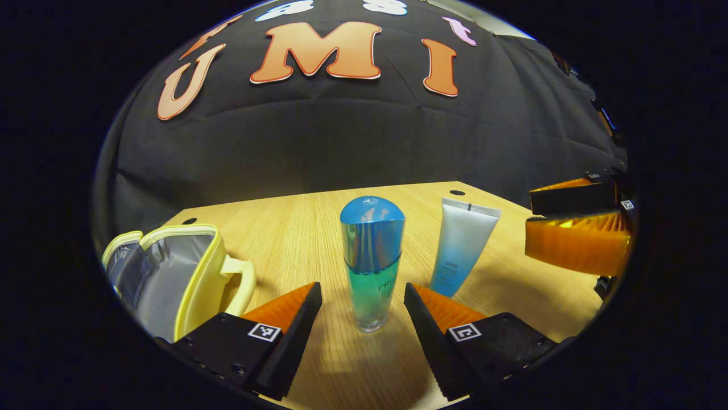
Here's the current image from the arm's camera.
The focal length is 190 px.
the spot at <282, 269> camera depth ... 24.8 centimeters
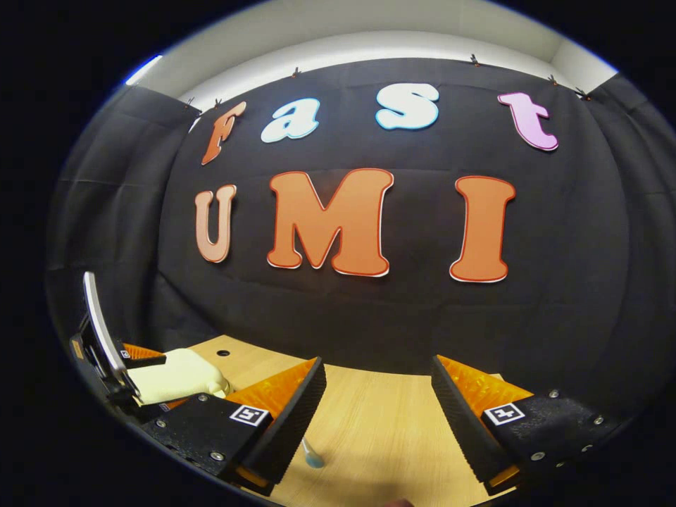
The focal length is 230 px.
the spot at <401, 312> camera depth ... 56.6 centimeters
